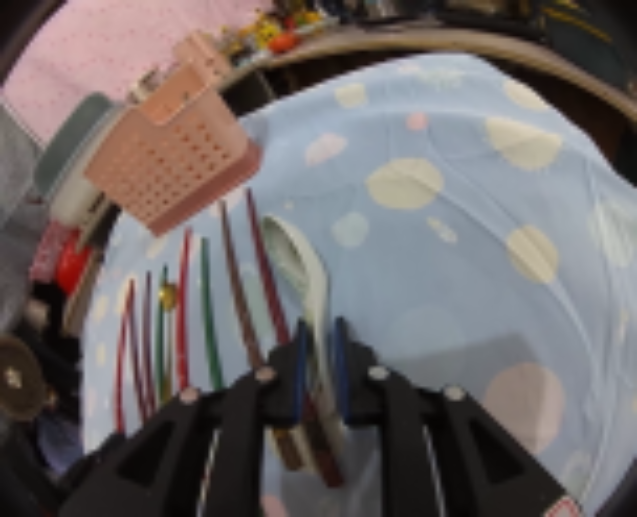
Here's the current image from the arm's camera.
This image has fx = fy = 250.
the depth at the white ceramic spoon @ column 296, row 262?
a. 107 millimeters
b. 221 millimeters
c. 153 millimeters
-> c.
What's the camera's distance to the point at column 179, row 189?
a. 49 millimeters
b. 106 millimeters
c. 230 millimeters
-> c.
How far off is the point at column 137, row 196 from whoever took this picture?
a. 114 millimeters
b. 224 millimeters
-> b.
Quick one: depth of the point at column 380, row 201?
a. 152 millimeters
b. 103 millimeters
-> a.
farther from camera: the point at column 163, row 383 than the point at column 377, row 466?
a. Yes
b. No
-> a.
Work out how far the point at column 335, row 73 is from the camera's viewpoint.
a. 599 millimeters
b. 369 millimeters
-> a.
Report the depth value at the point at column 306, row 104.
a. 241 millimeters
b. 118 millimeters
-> a.
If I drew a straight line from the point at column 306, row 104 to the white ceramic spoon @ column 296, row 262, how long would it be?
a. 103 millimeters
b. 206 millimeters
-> b.
